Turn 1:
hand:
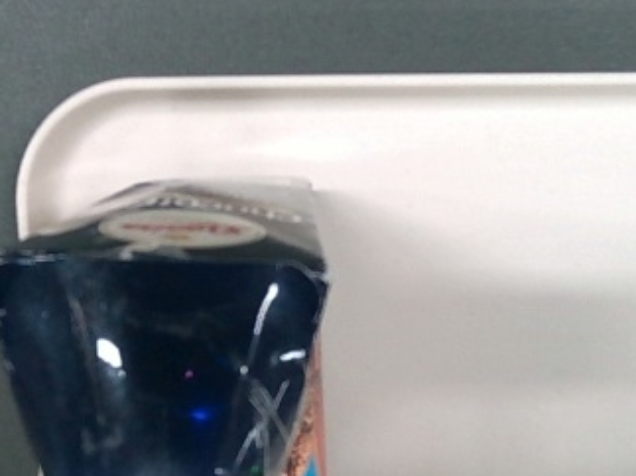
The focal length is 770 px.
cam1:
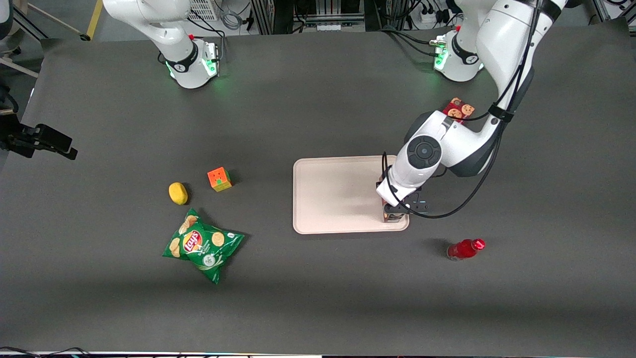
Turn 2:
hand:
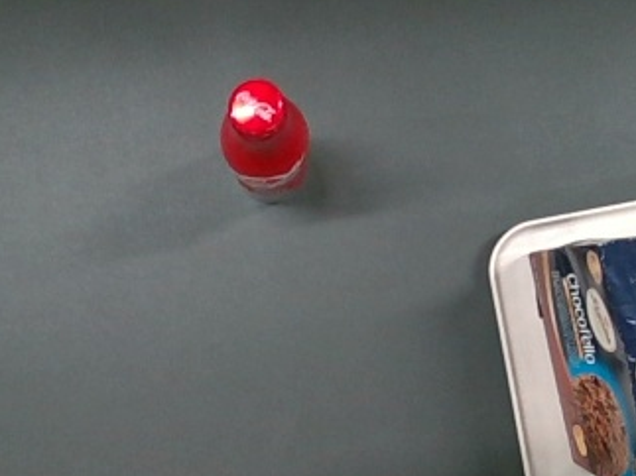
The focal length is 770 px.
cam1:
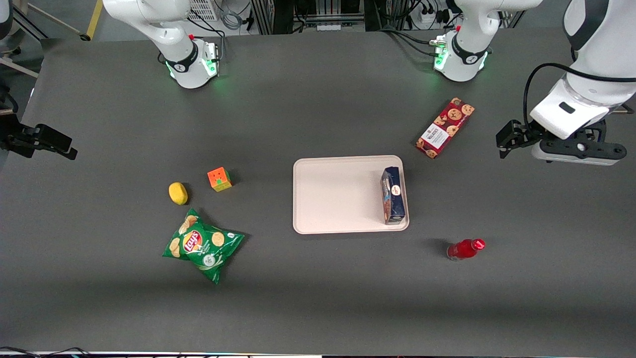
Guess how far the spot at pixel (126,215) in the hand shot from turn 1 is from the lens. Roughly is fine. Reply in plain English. The depth of the spot at pixel (126,215) in the hand shot from turn 1 is 119 millimetres.
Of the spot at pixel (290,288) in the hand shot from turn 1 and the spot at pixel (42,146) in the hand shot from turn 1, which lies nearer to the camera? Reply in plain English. In the depth comparison of the spot at pixel (290,288) in the hand shot from turn 1 and the spot at pixel (42,146) in the hand shot from turn 1, the closer one is the spot at pixel (290,288) in the hand shot from turn 1.
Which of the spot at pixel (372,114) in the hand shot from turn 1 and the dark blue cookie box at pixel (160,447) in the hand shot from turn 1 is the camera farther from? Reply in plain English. For the spot at pixel (372,114) in the hand shot from turn 1 versus the dark blue cookie box at pixel (160,447) in the hand shot from turn 1, the deeper object is the spot at pixel (372,114) in the hand shot from turn 1.
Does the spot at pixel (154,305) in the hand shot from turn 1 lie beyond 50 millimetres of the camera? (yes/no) Yes
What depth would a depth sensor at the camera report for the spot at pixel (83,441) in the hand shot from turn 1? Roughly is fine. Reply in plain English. The z-distance from the camera to the spot at pixel (83,441) in the hand shot from turn 1 is 84 millimetres.
